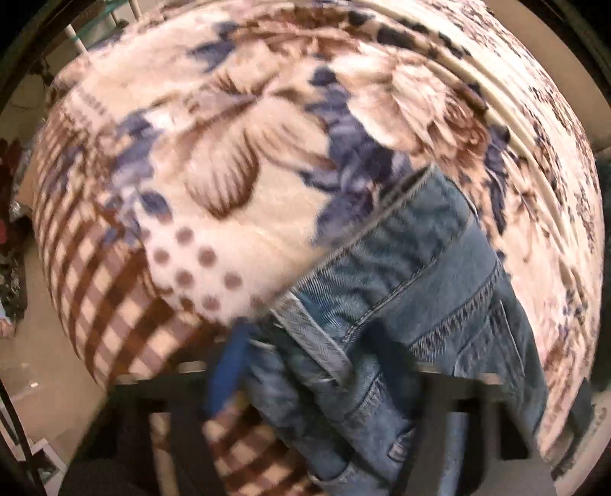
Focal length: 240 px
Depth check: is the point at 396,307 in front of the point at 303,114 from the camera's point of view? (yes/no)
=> Yes.
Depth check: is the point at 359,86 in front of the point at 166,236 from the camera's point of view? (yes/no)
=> No.
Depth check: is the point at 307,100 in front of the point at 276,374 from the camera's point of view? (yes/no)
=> No.
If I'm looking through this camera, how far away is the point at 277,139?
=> 13.7 centimeters.
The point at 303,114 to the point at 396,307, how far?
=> 13.9 centimeters.
